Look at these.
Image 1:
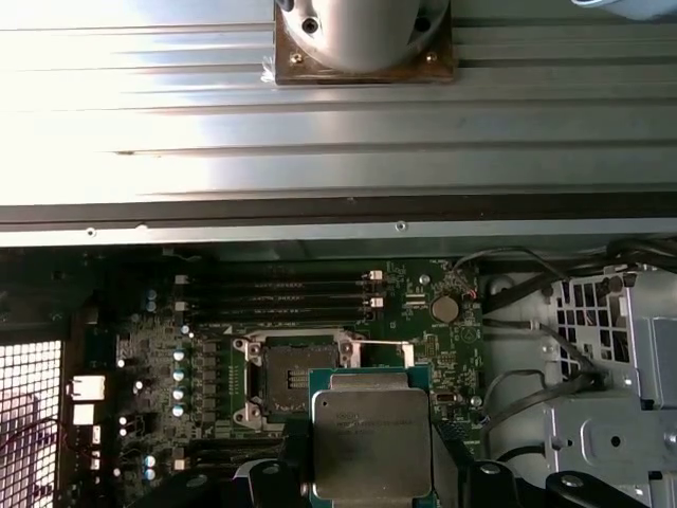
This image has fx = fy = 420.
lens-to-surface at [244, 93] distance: 14.4 in
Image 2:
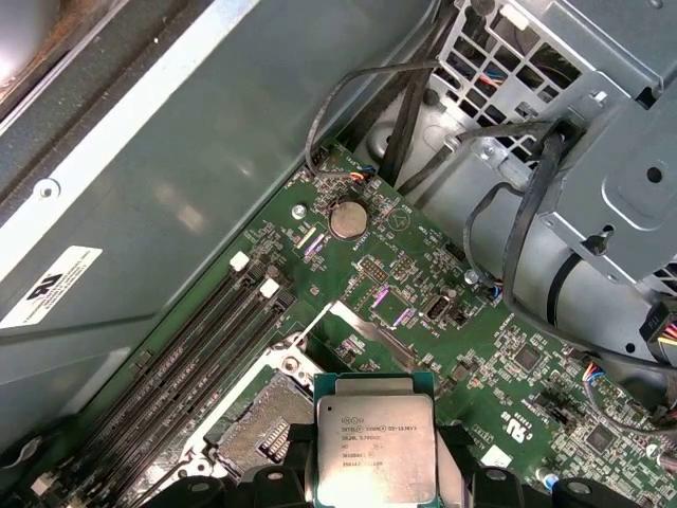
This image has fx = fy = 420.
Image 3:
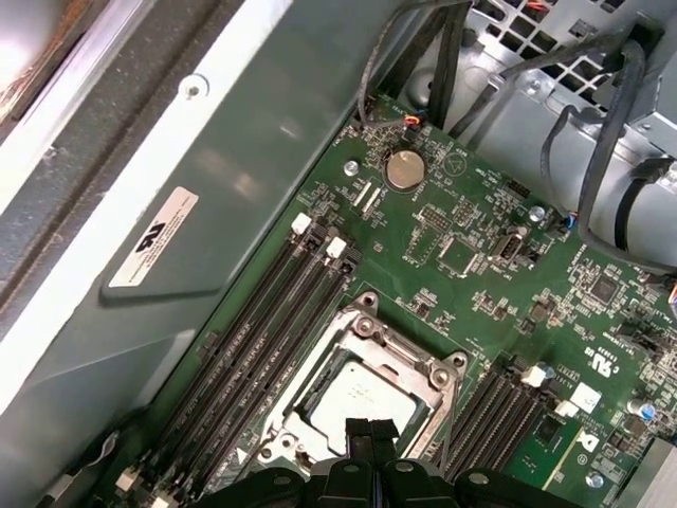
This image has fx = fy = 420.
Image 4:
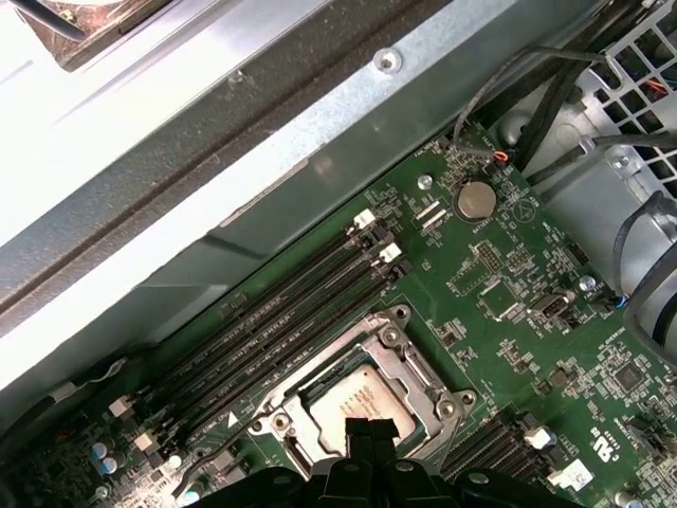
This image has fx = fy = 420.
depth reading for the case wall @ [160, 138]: 2.7 in
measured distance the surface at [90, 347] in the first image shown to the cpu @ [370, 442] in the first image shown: 10.3 in
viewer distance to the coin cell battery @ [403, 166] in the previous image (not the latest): 8.4 in
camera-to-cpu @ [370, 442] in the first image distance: 5.8 in
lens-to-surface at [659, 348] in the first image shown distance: 9.5 in
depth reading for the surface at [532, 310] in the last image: 8.5 in
